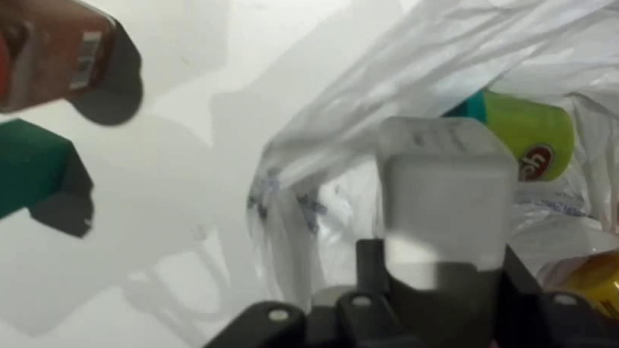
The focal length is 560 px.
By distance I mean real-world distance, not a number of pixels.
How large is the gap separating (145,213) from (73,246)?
5.6 cm

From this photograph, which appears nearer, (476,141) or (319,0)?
(476,141)

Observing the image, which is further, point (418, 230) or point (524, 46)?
point (524, 46)

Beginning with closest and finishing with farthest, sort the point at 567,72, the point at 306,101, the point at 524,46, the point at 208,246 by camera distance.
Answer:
the point at 524,46 < the point at 567,72 < the point at 306,101 < the point at 208,246

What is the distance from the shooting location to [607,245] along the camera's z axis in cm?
28.5

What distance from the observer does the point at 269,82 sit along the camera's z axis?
0.31 m

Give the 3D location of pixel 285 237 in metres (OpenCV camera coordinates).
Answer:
(-0.011, 0.030, 0.265)

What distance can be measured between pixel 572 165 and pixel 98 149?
267mm

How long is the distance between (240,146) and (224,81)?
0.04 m

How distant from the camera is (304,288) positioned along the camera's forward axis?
300 millimetres

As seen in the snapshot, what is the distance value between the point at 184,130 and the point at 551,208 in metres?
0.21

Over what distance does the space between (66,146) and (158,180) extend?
0.06m

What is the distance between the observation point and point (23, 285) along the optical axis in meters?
0.38

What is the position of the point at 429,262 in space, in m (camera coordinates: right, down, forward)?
(0.032, 0.024, 0.146)

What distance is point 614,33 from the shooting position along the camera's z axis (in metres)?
0.25

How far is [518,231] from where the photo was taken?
0.985 ft

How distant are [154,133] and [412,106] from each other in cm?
15.9

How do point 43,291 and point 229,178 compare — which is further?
point 43,291

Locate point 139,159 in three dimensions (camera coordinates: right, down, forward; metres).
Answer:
(-0.100, -0.008, 0.334)

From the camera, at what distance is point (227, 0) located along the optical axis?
11.76 inches

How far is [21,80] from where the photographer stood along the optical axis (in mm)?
242

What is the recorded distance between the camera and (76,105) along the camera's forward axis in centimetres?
32.9

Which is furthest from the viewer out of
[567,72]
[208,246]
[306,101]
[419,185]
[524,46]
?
[208,246]
